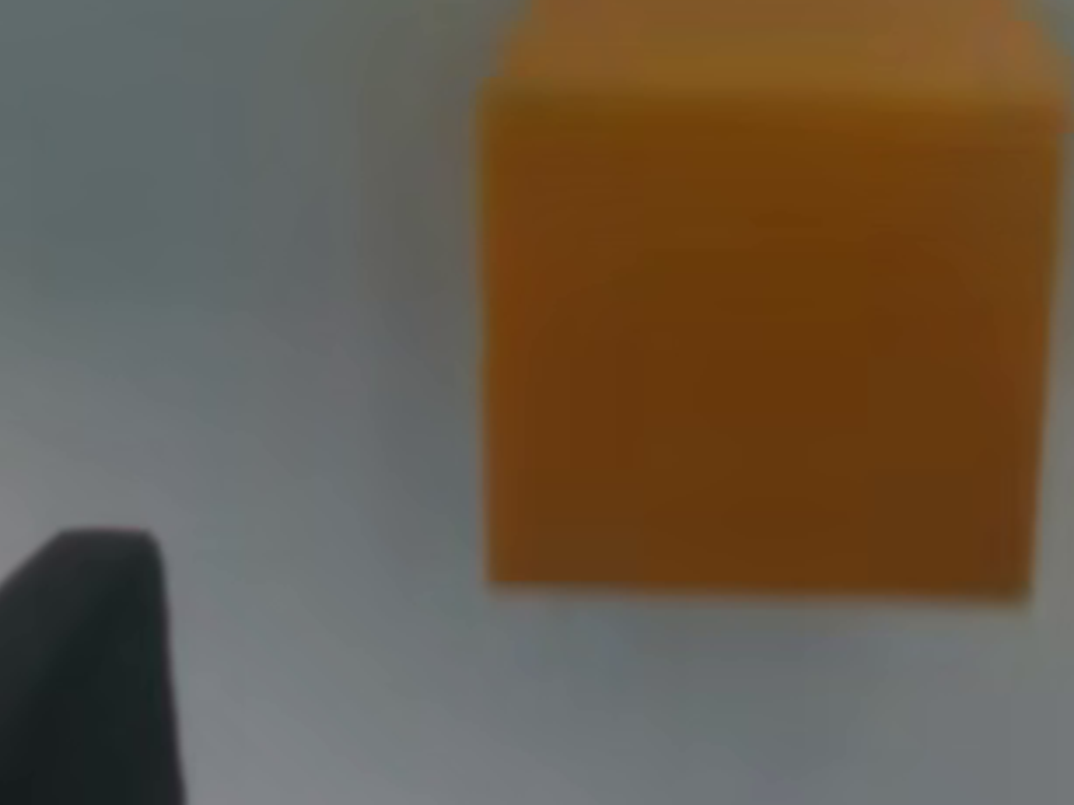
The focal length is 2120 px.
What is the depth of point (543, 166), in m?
0.14
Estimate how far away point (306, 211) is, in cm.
17.8
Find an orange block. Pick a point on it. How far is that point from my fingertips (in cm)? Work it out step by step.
Where the fingertips would meet: pixel (719, 607), depth ≈ 12.4 cm
Orange block: pixel (771, 180), depth ≈ 13.9 cm
Forward = object depth - fingertip depth = 13.9 - 12.4 = 1.5 cm
Right of the fingertips ≈ 0.4 cm
Down from the fingertips ≈ -2.4 cm
Distance = √(forward² + right² + down²) = √(1.5² + 0.4² + (-2.4)²) = 2.9 cm
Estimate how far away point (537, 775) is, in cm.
19.7
